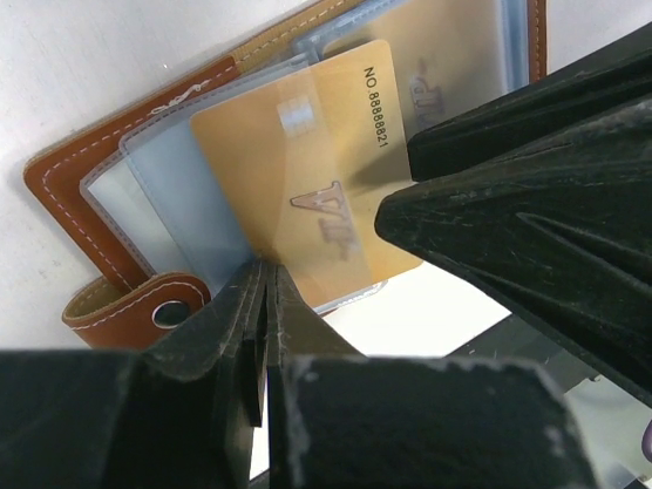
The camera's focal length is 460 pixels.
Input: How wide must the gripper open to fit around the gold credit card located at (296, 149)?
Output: My estimate is 5.3 cm.
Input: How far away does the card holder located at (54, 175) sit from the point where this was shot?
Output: Its depth is about 10.9 cm.
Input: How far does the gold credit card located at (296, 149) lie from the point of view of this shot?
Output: Maybe 12.4 cm.
